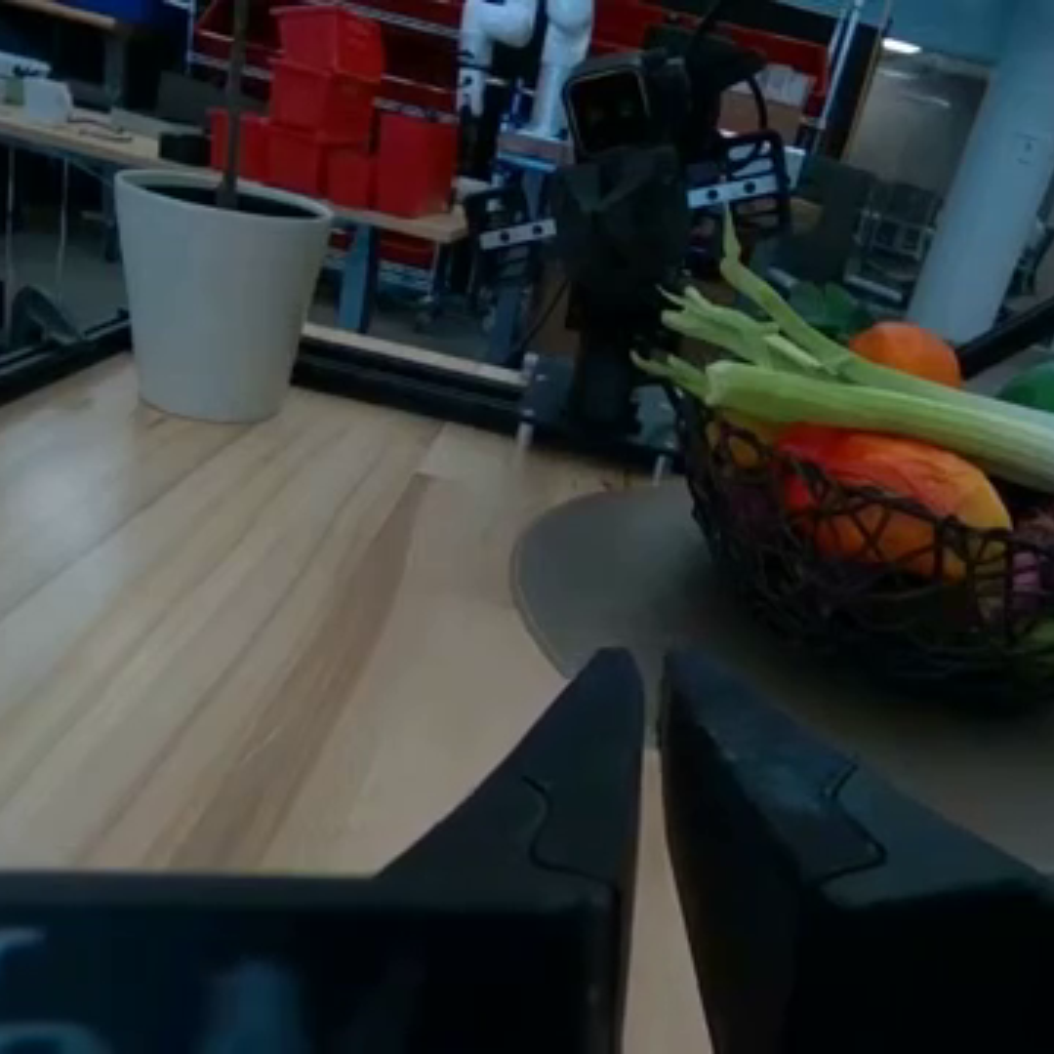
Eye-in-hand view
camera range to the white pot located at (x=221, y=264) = 567 mm
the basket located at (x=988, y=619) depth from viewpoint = 436 mm
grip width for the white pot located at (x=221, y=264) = 112 mm
